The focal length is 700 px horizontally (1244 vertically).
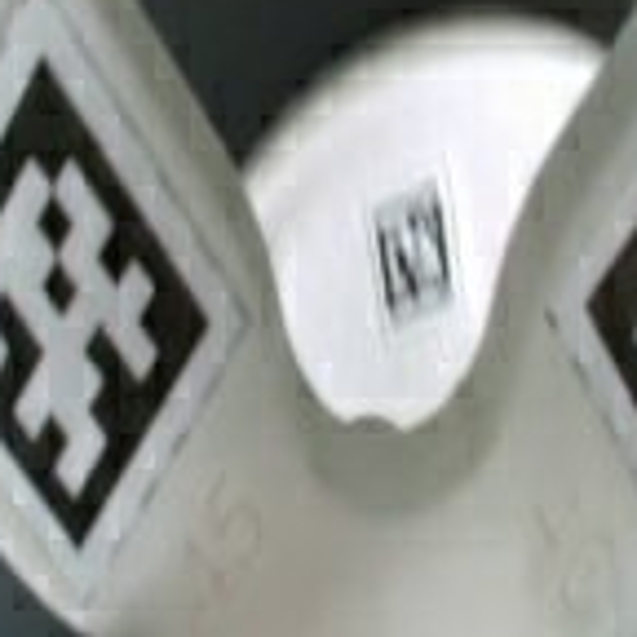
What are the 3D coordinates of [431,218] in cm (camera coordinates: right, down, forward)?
(3.4, -1.7, 20.7)

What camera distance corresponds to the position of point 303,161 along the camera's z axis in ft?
0.65

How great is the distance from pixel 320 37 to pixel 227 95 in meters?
0.03

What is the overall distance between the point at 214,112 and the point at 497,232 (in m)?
0.09

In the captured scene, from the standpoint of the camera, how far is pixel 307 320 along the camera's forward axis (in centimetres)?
21.2

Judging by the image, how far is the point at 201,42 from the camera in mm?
200

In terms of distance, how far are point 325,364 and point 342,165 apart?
0.04 m

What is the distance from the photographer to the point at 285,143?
0.655ft

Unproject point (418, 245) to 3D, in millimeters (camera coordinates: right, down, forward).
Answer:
(30, -12, 209)

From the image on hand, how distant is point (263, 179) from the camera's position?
0.20m

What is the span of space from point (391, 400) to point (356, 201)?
39 mm

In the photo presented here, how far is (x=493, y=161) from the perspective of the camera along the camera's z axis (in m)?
0.20

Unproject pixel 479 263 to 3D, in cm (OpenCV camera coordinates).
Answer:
(4.9, -0.9, 21.0)

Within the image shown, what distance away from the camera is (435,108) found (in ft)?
0.66

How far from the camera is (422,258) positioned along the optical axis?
209 mm

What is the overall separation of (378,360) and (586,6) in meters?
0.08

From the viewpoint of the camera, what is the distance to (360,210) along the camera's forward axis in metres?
0.21
